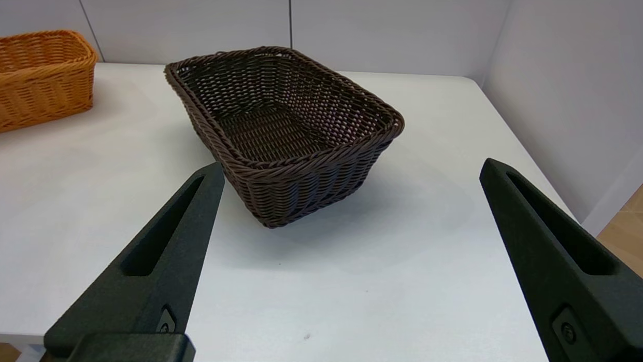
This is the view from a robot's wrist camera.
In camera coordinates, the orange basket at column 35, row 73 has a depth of 475 mm.
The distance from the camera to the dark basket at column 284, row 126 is 518 mm.
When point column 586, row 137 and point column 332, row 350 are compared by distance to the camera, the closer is point column 332, row 350.
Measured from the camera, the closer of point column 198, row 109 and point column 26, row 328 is point column 26, row 328.
